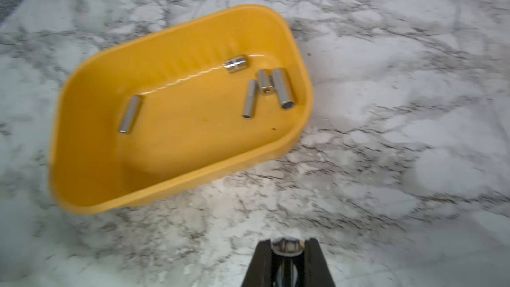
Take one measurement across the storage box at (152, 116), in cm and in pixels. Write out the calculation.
True size ≈ 24.2 cm
Edge pixels: (50, 152), (304, 65)
Size in the image = √((304 − 50)² + (152 − 65)²) = 268 px
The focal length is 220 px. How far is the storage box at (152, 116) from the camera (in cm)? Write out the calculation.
Distance = focal length × true size ÷ size in the image = 220 × 24.2 ÷ 268 = 19.9 cm
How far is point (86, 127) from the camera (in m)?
0.23
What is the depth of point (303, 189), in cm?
22.6
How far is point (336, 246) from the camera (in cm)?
20.4
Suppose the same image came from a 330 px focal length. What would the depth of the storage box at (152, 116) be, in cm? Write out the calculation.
Distance = focal length × true size ÷ size in the image = 330 × 24.2 ÷ 268 = 29.8 cm
